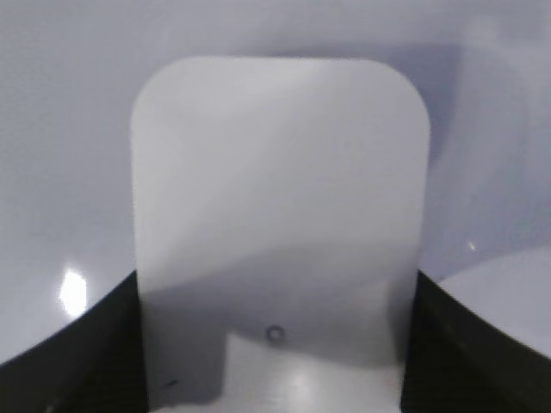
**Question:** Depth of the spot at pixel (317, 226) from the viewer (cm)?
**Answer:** 8.9 cm

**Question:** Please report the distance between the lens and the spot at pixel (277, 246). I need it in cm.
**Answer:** 9.0 cm

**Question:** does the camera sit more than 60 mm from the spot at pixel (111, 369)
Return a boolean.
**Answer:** true

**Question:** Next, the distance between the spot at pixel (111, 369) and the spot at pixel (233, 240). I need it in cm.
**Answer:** 3.3 cm

